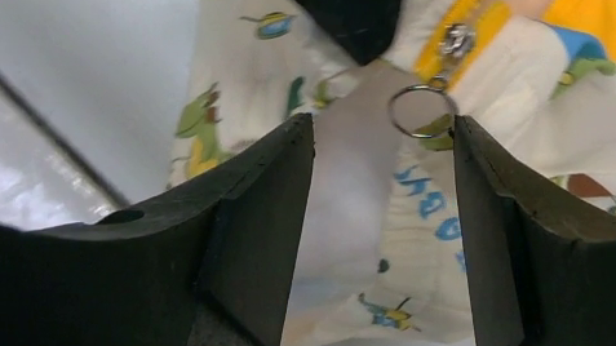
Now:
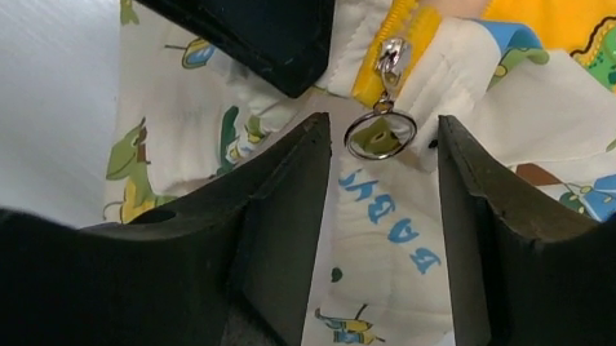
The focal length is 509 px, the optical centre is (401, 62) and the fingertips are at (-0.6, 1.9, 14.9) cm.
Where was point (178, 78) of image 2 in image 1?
[251, 47]
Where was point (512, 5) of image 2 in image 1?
[571, 11]
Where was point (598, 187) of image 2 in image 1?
out of view
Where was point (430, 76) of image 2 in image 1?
[493, 66]
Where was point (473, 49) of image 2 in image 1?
[539, 48]
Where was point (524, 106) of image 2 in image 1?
[583, 115]
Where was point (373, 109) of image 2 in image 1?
[428, 85]
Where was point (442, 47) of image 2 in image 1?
[508, 40]
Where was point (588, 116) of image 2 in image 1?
out of view
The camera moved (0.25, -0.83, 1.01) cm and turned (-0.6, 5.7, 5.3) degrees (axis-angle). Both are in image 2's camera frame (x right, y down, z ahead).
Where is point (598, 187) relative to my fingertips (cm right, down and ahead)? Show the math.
Same point in image 1: out of view, so can't triangulate
Depth by eye ≈ 25.5 cm
Right of the camera = (x - centre x) · depth / focal length = (598 - 401) · 25.5 / 509 = 9.9 cm
Down from the camera = (y - centre y) · depth / focal length = (187 - 62) · 25.5 / 509 = 6.3 cm
Offset = (right, down, depth) - fingertips = (9.9, 6.3, 25.5) - (-0.6, 1.9, 14.9) = (10.5, 4.4, 10.6) cm
Would the fingertips close on that exact spot? no
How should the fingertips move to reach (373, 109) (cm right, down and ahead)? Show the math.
Same point in image 1: (428, 85)
Lens distortion: small
Without the rotation = (428, 85) rotated by (0.6, -5.7, -5.3) degrees = (379, 79)
Shift in y = 79 - 109 = -30 px
Pixels from centre = 79 - 62 = 17 px
Depth = (focal length · move down - pixels from centre · move ahead) / shift = (509 · (-0.83) - 17 · 1.01) / (-30) = (-422.47 - 17.17) / (-30) = -439.64 / (-30) = 14.7 cm
Right of the camera = (x - centre x) · depth / focal length = (373 - 401) · 14.7 / 509 = -0.8 cm
Down from the camera = (y - centre y) · depth / focal length = (109 - 62) · 14.7 / 509 = 1.4 cm
Offset = (right, down, depth) - fingertips = (-0.8, 1.4, 14.7) - (-0.6, 1.9, 14.9) = (-0.2, -0.5, -0.2) cm
Would the fingertips close on that exact spot? yes
